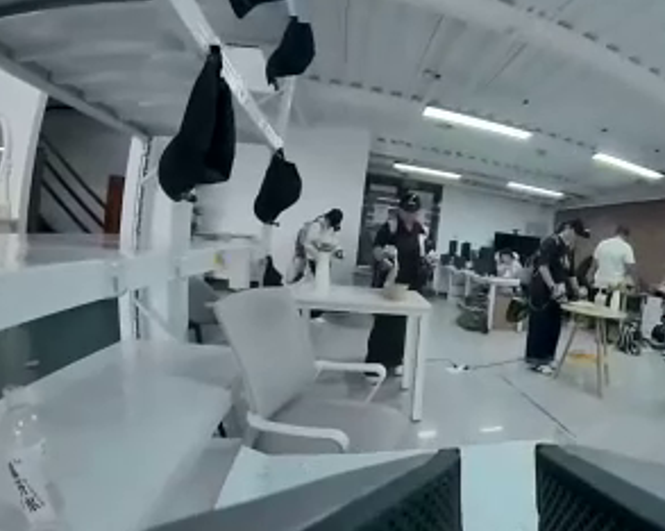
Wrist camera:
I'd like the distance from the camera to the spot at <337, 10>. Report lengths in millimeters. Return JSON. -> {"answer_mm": 2592}
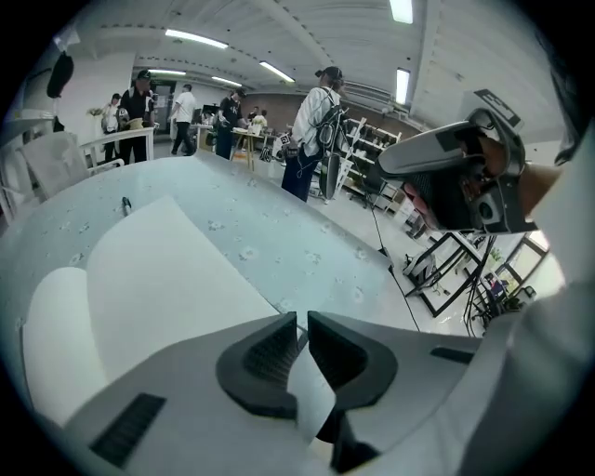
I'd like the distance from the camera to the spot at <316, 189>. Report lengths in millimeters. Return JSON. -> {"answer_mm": 2617}
